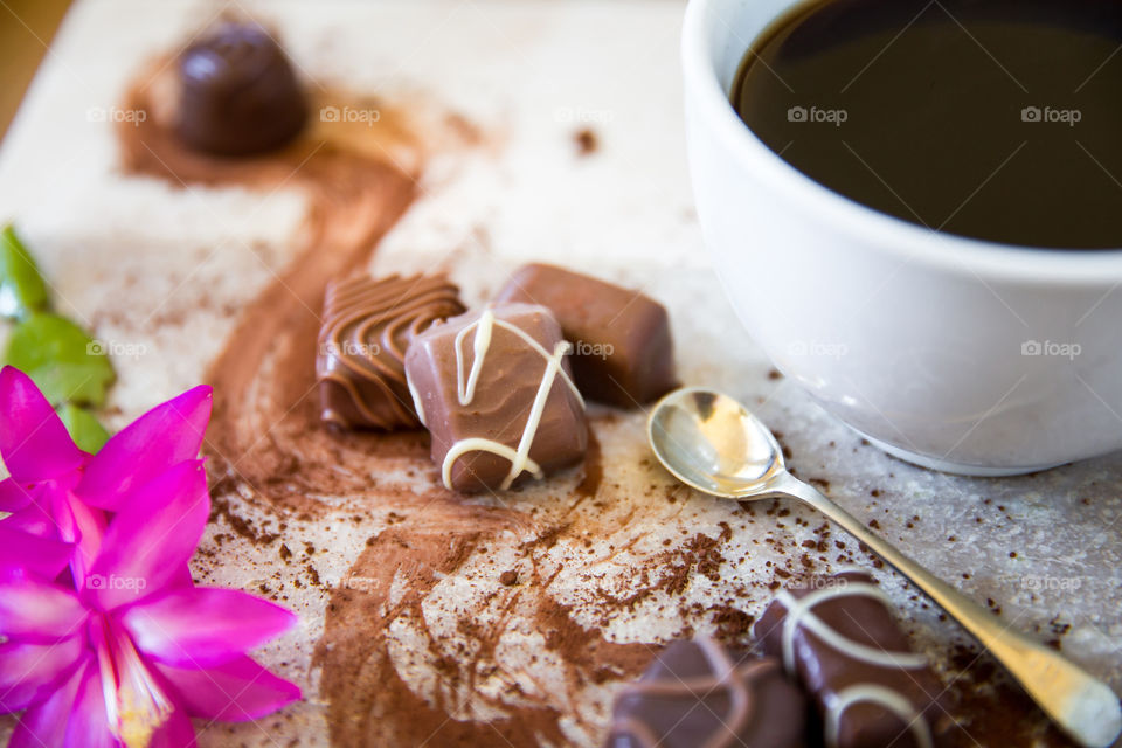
**Quick check: how far is the ridged chocolate candy seen at (375, 346) from the spoon bowl seen at (714, 444)?
A) 0.06 m
B) 0.09 m**
A

**The chocolate truffle seen at (497, 395) vs the round chocolate ball, which is nearer the lens?
A) the chocolate truffle
B) the round chocolate ball**
A

**I need to know which is nearer the camera, the ridged chocolate candy or point (998, 346).
A) the ridged chocolate candy
B) point (998, 346)**
B

